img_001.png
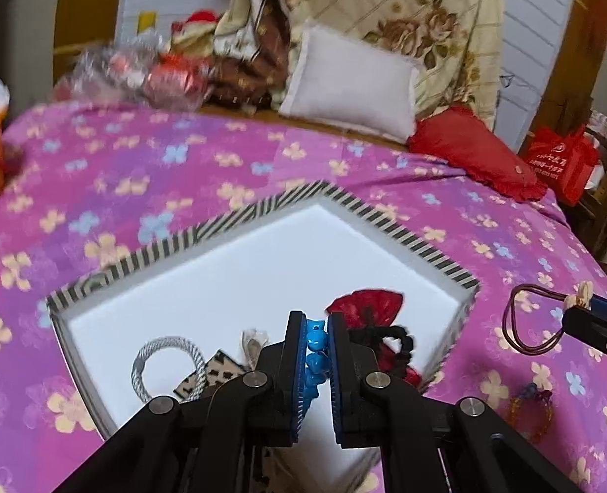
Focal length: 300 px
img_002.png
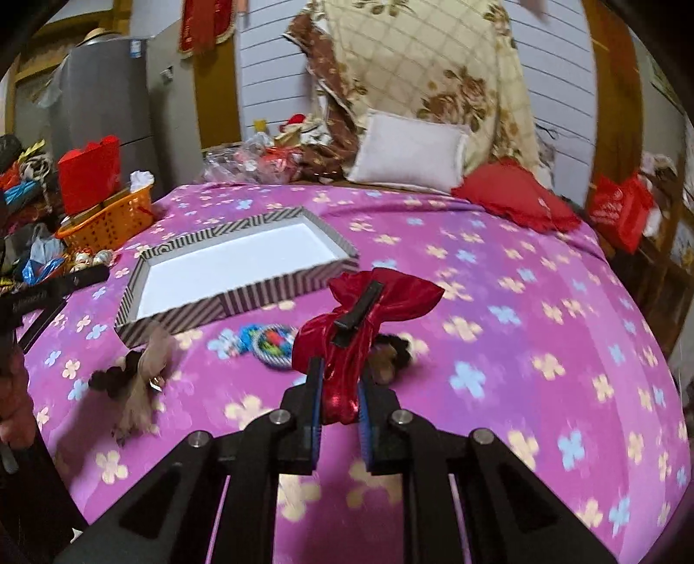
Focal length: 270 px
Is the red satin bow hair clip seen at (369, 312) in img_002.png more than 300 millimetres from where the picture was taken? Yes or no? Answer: no
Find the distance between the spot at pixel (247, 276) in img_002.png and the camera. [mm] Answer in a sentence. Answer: I'd estimate 371 millimetres.
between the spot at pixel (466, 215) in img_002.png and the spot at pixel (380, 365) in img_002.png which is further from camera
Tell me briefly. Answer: The spot at pixel (466, 215) in img_002.png.
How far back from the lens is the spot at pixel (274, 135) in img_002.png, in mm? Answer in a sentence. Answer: That's 1150 millimetres.
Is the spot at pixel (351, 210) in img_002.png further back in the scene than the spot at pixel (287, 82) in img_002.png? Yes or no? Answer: no
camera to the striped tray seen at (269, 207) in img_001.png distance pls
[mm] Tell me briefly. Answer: Somewhere near 324 millimetres.
